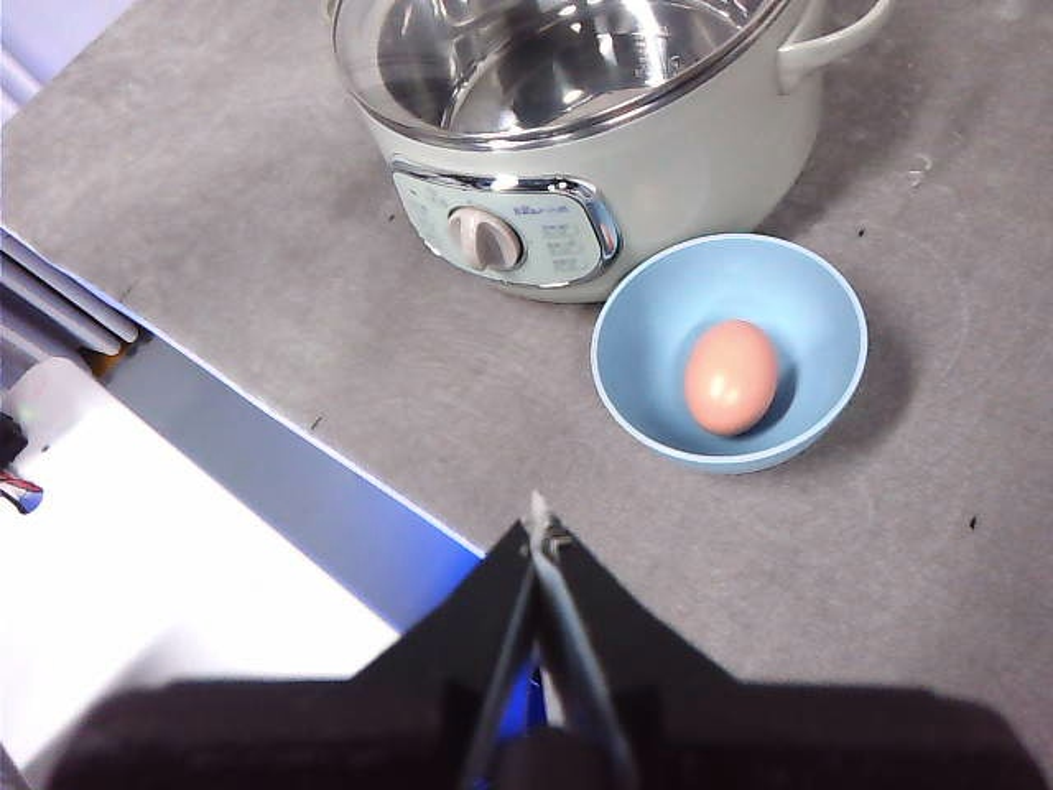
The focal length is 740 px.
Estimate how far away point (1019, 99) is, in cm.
42.0
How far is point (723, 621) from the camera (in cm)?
33.3
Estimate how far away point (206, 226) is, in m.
0.56
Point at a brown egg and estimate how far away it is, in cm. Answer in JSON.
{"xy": [732, 376], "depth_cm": 34.4}
